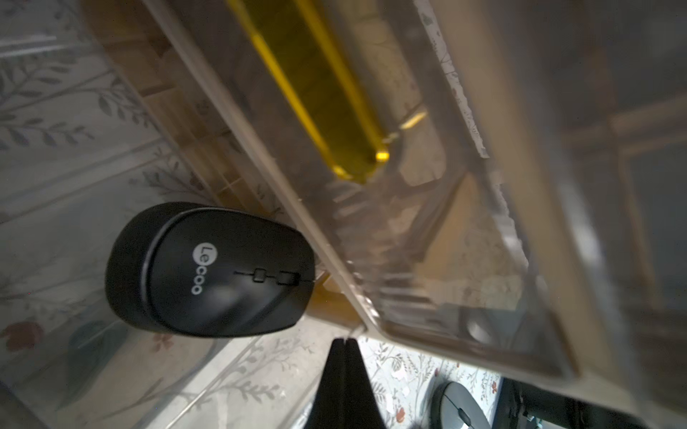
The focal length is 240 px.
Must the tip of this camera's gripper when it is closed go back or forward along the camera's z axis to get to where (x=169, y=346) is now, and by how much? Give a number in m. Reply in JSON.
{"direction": "forward", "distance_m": 0.034}

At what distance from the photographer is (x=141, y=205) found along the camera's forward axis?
0.434 feet

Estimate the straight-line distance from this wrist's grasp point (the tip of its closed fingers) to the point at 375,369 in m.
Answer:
0.14

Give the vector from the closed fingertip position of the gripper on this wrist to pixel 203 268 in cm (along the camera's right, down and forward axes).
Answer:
(-5.8, -2.9, 0.4)

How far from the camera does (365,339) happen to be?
213 millimetres

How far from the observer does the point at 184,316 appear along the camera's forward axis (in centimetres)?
9.6

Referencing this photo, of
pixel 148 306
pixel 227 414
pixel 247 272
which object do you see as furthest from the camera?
pixel 227 414

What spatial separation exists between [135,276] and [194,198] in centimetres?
7.1

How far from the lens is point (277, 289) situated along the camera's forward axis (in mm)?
122

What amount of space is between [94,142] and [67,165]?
16 mm

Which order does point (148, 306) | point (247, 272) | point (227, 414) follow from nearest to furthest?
point (148, 306) → point (247, 272) → point (227, 414)

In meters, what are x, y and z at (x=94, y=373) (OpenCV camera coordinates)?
(-0.115, 0.069, 0.111)

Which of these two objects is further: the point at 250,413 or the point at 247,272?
the point at 250,413

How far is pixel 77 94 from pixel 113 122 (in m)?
0.02

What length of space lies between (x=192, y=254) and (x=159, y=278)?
0.01 m

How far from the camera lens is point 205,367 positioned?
0.451 ft

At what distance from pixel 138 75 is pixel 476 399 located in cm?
44.6

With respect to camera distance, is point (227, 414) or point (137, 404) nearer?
point (137, 404)

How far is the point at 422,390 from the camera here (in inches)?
9.70

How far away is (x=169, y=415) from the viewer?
125 mm

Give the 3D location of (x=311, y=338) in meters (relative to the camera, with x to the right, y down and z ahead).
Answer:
(-0.024, 0.087, 0.180)

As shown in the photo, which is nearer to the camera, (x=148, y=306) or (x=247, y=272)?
(x=148, y=306)

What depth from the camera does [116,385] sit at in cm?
11.5

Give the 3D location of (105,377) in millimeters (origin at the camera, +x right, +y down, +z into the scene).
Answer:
(-112, 72, 113)

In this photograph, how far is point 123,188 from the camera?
12.9 cm

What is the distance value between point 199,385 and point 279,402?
53 mm

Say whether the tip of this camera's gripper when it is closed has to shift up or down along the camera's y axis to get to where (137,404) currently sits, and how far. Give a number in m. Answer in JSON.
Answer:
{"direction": "down", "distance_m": 0.038}
